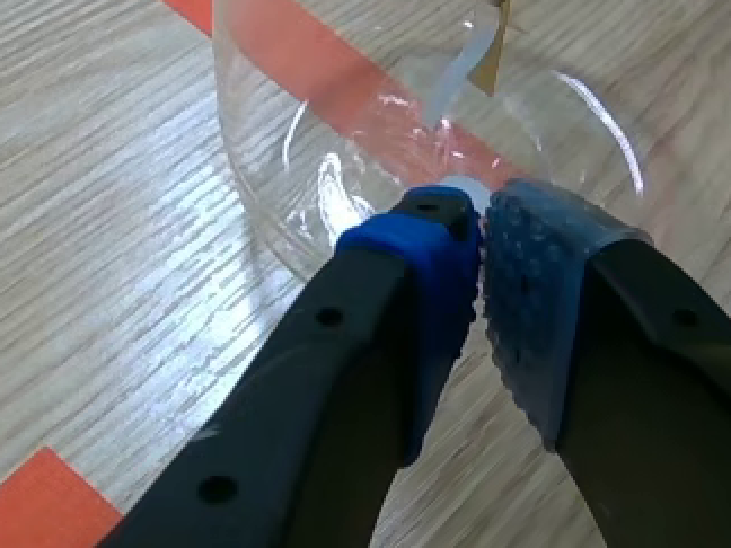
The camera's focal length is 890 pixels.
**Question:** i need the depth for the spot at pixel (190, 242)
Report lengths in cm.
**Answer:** It's 17.6 centimetres away.

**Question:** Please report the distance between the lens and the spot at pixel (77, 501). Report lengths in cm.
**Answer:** Its depth is about 14.9 centimetres.

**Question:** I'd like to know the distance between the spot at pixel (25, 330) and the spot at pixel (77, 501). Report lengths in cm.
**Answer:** My estimate is 3.5 centimetres.

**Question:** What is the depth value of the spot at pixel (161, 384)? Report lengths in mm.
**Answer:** It's 160 millimetres away.

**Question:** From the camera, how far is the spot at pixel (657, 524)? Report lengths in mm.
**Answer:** Somewhere near 90 millimetres.

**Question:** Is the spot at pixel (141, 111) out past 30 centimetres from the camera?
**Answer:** no

